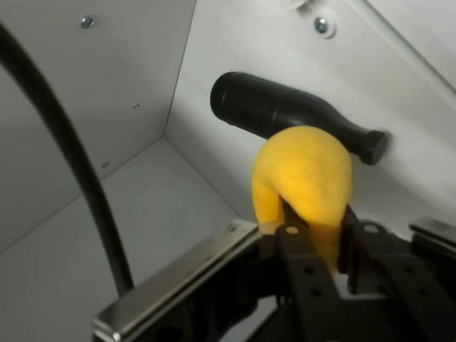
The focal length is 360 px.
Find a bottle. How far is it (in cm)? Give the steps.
Position in the image: (260, 103)
Opposite edges: (210, 91), (388, 148)
Span in the image = sqrt((388 - 210)^2 + (148 - 91)^2) = 187 px
True span ≈ 11.5 cm
Depth = focal length * true span / span in the image = 360 * 11.5 / 187 = 22.1 cm
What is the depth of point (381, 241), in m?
0.120
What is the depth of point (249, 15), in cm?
20.9
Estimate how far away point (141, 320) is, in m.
0.087
